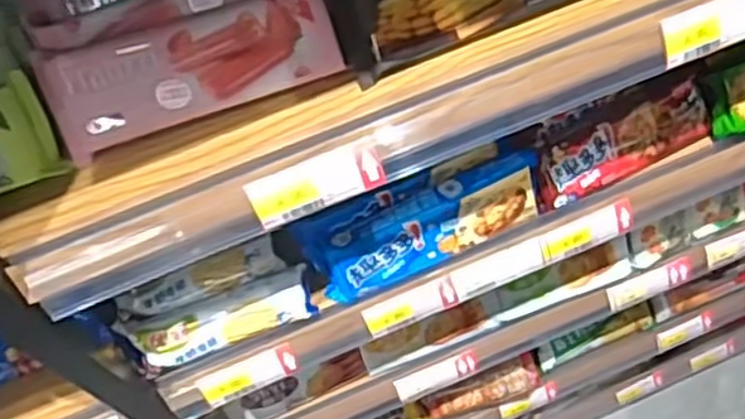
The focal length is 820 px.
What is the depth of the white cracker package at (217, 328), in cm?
75.5
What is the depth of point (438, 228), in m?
0.74
